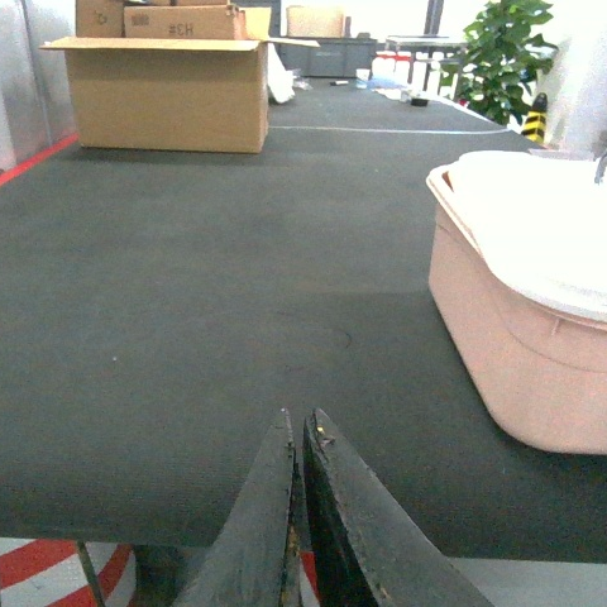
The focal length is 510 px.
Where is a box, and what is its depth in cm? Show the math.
Location: (146, 22)
Edges: (124, 22), (244, 22)
Span in pixels = 244 − 124 = 120 px
Physical span ≈ 28.2 cm
Distance from the camera = focal length × physical span ÷ span in pixels = 510 × 28.2 ÷ 120 = 119.8 cm
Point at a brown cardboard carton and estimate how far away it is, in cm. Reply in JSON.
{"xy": [98, 24], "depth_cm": 121.1}
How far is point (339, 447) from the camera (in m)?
0.085
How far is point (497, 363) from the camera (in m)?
0.403
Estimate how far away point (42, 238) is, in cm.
78.0
